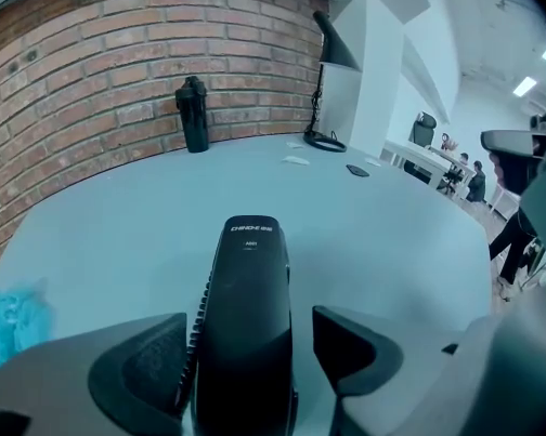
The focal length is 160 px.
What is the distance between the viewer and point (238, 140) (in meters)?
0.567

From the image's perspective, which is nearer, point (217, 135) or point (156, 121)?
point (156, 121)

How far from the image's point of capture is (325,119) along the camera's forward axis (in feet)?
2.455

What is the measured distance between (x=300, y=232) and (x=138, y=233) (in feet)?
0.742

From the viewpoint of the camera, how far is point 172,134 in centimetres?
44.2

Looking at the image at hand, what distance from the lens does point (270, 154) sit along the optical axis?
0.453 m

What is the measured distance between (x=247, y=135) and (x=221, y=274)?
2.058ft

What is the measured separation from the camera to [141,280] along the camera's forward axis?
0.132m

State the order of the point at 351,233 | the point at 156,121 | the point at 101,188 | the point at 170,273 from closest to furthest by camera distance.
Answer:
the point at 170,273, the point at 351,233, the point at 101,188, the point at 156,121

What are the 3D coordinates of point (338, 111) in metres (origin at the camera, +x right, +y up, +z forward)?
(0.309, 0.486, 0.677)

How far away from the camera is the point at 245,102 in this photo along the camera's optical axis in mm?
527

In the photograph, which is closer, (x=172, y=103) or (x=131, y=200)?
(x=131, y=200)

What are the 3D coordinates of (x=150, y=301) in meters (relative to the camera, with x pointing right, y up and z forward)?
(-0.116, -0.079, 0.118)

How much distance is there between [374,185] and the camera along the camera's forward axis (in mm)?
363

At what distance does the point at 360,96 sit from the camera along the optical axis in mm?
577

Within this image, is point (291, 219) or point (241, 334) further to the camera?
point (291, 219)

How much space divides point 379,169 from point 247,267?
0.536m

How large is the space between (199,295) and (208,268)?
0.032 m

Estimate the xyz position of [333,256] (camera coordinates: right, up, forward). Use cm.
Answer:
(7.2, -4.5, 18.8)

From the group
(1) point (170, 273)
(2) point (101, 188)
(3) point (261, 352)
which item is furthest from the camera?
(2) point (101, 188)

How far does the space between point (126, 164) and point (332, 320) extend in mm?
619

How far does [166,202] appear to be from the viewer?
24.1cm

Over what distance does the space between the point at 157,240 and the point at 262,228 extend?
0.488 ft
